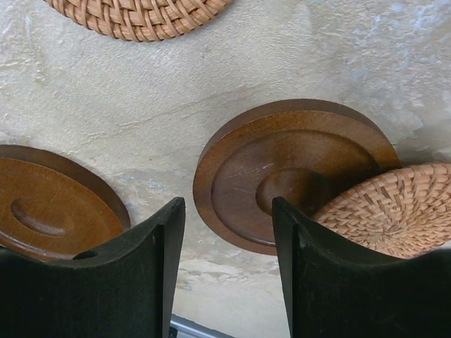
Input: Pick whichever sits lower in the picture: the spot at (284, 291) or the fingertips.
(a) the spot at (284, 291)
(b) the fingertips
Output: a
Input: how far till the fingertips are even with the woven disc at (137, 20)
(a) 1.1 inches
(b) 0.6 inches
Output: a
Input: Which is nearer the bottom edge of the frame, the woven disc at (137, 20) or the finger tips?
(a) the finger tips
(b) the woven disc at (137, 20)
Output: a
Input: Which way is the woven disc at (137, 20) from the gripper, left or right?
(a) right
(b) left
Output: b
